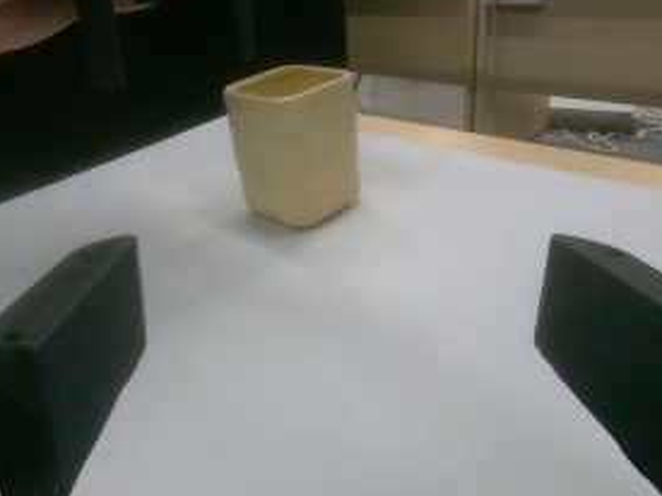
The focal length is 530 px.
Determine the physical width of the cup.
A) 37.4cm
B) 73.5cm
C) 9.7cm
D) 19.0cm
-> C
